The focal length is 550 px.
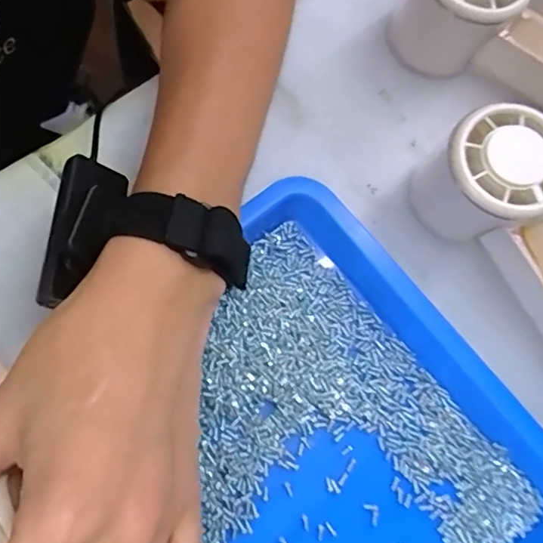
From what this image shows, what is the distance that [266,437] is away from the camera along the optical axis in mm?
275

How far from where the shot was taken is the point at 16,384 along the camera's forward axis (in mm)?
187

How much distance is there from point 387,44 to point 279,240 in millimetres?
147

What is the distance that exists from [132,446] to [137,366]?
27 millimetres

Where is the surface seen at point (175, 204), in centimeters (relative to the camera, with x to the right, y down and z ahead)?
(-3.9, -2.7, 21.5)

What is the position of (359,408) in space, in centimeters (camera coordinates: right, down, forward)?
(4.2, 6.8, 28.6)

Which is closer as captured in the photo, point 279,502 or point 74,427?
point 74,427

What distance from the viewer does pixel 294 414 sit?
279 millimetres

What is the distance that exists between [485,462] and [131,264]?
0.662 feet

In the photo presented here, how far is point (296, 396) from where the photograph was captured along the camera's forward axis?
280 mm

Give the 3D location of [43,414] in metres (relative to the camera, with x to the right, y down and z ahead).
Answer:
(-0.078, 0.049, 0.180)

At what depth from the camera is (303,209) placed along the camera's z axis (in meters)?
0.295

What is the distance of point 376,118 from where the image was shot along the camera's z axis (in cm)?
33.3

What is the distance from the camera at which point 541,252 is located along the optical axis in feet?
0.979

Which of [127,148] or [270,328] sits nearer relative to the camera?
[270,328]

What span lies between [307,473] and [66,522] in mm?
140

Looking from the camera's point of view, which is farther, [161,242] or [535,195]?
[535,195]

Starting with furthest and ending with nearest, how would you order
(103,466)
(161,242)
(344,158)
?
(344,158) → (161,242) → (103,466)

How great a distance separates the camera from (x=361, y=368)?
11.51 inches

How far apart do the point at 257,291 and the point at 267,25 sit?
135 millimetres

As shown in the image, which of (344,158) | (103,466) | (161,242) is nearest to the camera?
(103,466)

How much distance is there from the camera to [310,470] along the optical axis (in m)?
0.277

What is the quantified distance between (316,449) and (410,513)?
5.3cm
